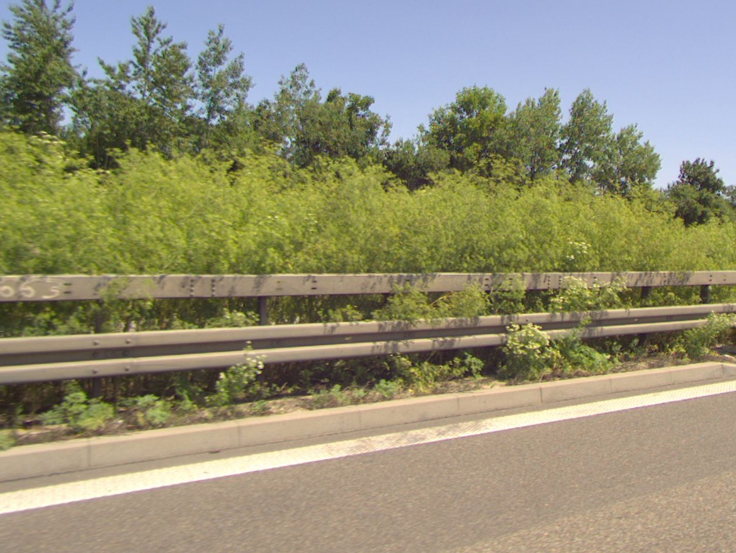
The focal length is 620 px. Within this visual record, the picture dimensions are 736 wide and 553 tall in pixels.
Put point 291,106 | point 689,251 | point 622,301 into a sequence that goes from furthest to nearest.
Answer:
point 291,106
point 689,251
point 622,301

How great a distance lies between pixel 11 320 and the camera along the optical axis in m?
5.04

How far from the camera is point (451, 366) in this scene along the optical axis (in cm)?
622

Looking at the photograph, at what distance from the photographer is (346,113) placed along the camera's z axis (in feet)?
118

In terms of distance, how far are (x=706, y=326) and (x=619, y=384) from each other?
2.23m

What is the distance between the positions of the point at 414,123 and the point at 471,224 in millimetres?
37189

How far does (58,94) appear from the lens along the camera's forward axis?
100 ft

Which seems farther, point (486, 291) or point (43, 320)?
point (486, 291)

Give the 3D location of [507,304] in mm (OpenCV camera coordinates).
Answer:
(1497, 290, 6603)

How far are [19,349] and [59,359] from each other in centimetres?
27

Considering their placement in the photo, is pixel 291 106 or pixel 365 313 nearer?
pixel 365 313

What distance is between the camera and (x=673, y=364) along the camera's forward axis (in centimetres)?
709

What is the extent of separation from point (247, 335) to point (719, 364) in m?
5.81

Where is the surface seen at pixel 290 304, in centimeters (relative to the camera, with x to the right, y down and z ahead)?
(-75, 26, 613)

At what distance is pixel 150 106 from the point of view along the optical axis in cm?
2934

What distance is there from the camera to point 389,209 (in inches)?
260

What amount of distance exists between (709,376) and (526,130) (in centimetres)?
3694

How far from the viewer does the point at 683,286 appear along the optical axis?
8.48 m

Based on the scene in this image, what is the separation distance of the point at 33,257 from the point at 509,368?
14.7 ft

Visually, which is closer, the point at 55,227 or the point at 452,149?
the point at 55,227

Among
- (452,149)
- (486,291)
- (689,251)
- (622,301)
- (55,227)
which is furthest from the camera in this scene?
(452,149)

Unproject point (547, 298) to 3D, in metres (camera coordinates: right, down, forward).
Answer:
(2.10, 0.25, 7.17)

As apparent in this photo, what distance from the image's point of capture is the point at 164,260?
5456mm
